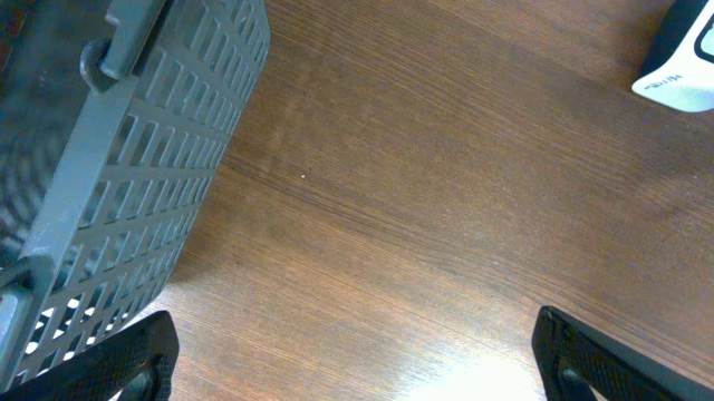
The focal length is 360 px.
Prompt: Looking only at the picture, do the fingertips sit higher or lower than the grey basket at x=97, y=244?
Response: lower

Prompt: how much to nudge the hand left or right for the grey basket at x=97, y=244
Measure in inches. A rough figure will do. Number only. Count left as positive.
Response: 6

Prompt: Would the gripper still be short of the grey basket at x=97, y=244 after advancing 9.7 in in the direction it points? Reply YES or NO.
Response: NO

